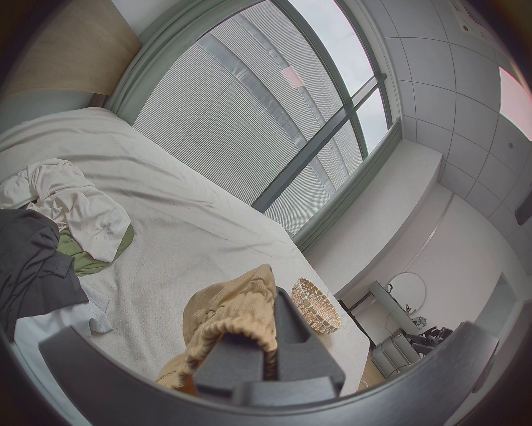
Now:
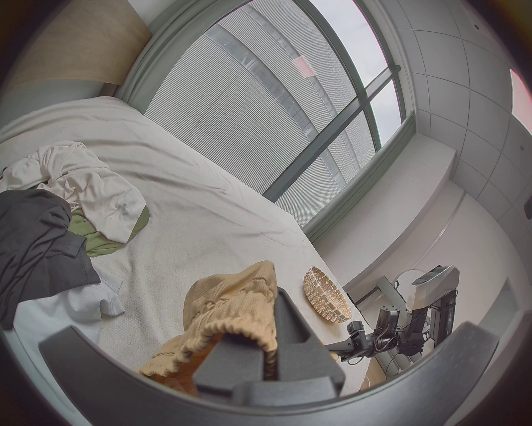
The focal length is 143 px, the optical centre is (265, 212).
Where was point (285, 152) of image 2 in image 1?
[273, 163]
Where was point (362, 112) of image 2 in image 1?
[348, 121]
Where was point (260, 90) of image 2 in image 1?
[247, 102]
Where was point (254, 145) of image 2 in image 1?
[242, 156]
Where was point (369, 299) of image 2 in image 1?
[363, 304]
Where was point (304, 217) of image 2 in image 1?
[294, 225]
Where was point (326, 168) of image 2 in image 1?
[315, 176]
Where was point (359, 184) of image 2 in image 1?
[347, 191]
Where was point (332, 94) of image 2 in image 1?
[321, 104]
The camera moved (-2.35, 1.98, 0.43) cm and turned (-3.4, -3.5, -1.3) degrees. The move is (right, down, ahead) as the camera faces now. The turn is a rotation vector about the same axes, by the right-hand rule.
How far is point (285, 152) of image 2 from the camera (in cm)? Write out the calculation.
Match in image 1: (273, 163)
Lens distortion: small
Without the rotation = (273, 163) rotated by (3.4, 3.5, 1.3) degrees = (283, 153)
Shift in x = 283 − 285 = -2 px, too small to triangulate
Depth ≈ 135.5 cm
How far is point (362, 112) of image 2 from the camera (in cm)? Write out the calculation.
Match in image 1: (348, 121)
Lens distortion: too large to triangulate
Depth ≈ 122.4 cm
